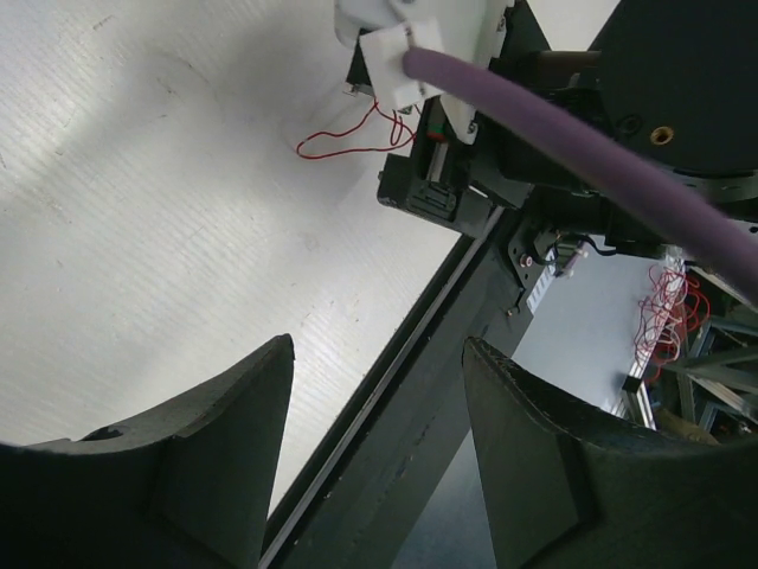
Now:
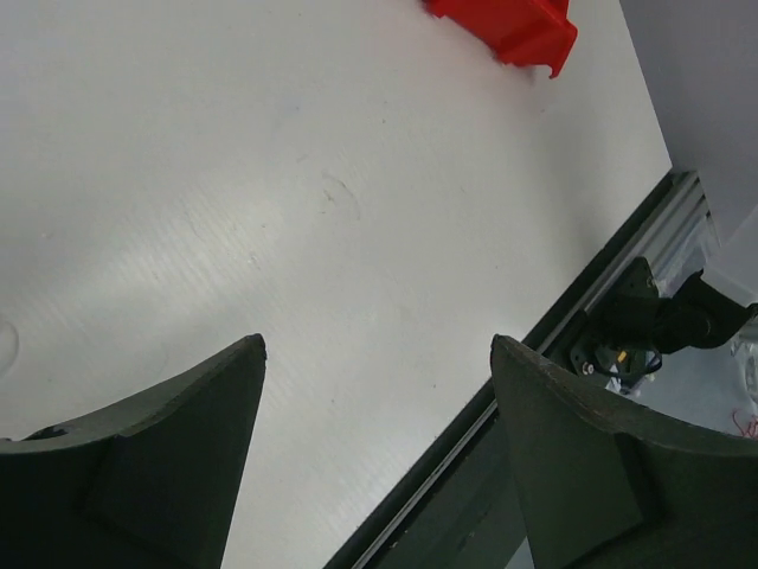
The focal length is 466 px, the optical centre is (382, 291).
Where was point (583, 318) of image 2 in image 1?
[521, 204]
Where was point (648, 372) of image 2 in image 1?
[582, 250]
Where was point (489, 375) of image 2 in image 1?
[420, 291]
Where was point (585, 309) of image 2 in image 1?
[524, 194]
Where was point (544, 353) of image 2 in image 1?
[479, 253]
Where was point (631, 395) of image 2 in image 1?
[565, 279]
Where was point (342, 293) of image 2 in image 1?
[219, 232]
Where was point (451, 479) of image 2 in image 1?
[385, 412]
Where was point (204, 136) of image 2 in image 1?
out of view
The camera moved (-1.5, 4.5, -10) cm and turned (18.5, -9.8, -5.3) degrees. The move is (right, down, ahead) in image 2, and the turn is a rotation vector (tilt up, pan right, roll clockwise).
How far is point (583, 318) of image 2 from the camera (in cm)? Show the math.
In image 1: (521, 204)
Lens distortion: small
Corrected for the turn = (521, 204) rotated by (-18.5, 9.8, 5.3) degrees = (614, 373)
Parallax in y = 373 - 318 = 55 px
Pixels from centre = 373 - 291 = 82 px
Depth = (focal length · move down - pixels from centre · move ahead) / parallax = (466 · 4.5 - 82 · (-10)) / 55 = (2097 - (-820)) / 55 = 2917 / 55 = 53.0 cm
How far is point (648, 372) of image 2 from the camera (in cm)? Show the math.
In image 1: (582, 250)
Lens distortion: small
Corrected for the turn = (582, 250) rotated by (-18.5, 9.8, 5.3) degrees = (690, 432)
Parallax in y = 432 - 372 = 60 px
Pixels from centre = 432 - 291 = 141 px
Depth = (focal length · move down - pixels from centre · move ahead) / parallax = (466 · 4.5 - 141 · (-10)) / 60 = (2097 - (-1410)) / 60 = 3507 / 60 = 58.5 cm
